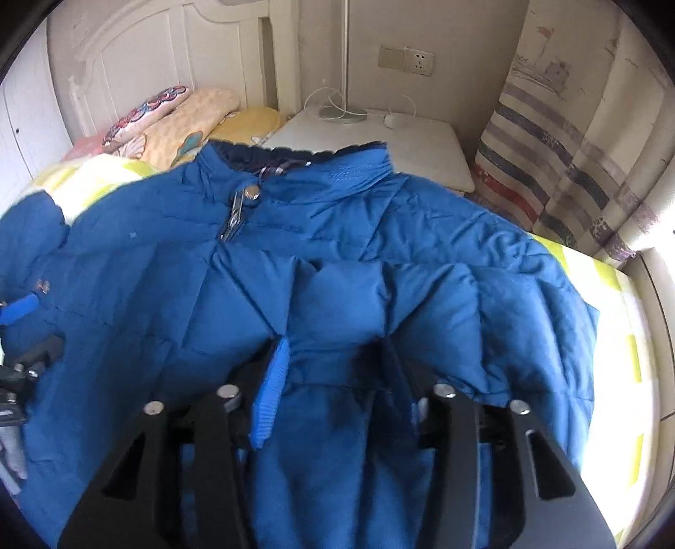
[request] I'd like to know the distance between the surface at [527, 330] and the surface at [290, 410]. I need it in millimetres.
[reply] About 117 millimetres.
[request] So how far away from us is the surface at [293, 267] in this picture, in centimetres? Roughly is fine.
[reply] Close to 13 centimetres.
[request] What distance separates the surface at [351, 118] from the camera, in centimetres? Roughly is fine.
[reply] Looks like 66 centimetres.
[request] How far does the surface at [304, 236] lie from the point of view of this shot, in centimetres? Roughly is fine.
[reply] I'd estimate 16 centimetres.
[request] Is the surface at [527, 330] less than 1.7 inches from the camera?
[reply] No
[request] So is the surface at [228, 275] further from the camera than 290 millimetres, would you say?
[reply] No
